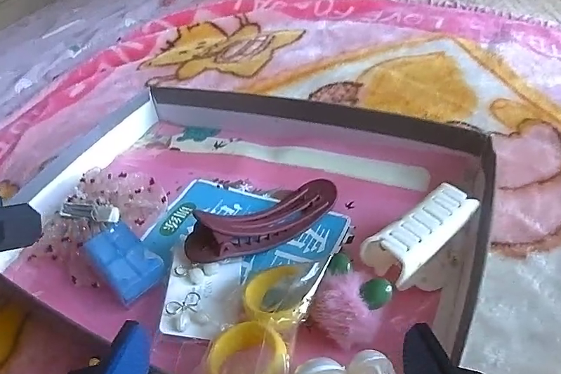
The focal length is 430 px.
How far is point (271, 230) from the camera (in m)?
0.26
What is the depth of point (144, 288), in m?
0.23
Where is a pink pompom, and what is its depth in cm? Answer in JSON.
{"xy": [340, 311], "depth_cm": 19.2}
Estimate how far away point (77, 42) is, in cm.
72.7
